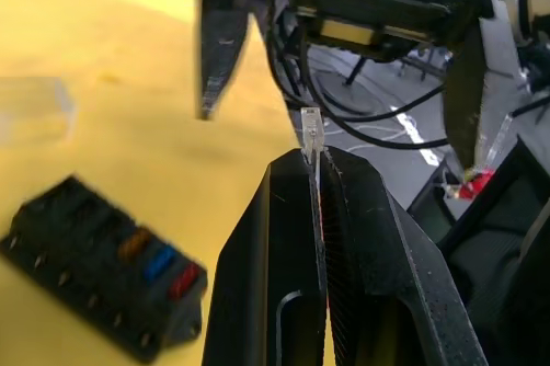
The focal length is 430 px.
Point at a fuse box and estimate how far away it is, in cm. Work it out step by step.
Location: (102, 266)
Edges: (25, 203), (199, 335)
Apparent size = sqrt((199 - 25)^2 + (335 - 203)^2) = 218 px
True size: about 9.9 cm
Distance from the camera = focal length * true size / apparent size = 430 * 9.9 / 218 = 19.5 cm
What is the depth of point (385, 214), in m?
0.07
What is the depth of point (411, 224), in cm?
6.8
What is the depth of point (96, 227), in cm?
19.3
